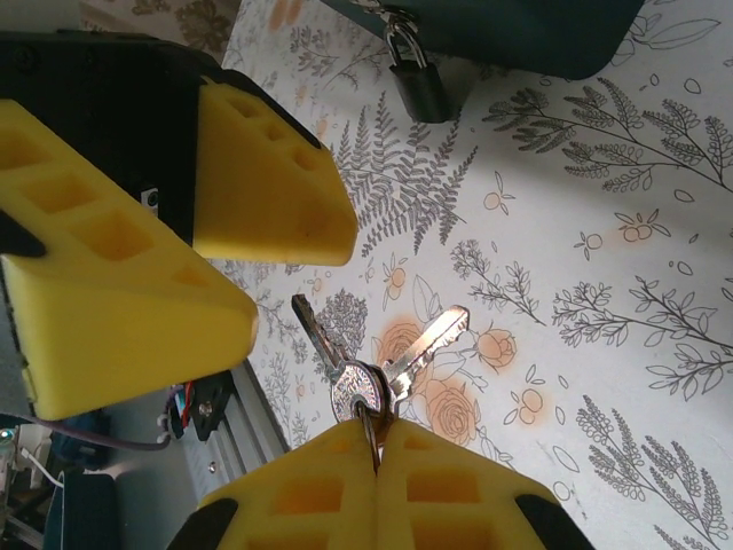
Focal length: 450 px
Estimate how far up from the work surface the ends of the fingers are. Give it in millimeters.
98 mm
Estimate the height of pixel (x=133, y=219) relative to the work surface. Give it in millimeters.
147 mm
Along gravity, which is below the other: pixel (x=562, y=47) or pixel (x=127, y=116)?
Pixel (x=562, y=47)
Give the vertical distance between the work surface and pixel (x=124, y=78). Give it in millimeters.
147 mm
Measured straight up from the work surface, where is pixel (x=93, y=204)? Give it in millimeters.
154 mm
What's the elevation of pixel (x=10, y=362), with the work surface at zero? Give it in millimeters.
161 mm
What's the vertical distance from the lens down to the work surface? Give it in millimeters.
162 mm
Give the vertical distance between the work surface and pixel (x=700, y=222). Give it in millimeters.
0 mm
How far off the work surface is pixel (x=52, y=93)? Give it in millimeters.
162 mm
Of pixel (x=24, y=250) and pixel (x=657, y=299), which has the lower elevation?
Pixel (x=657, y=299)
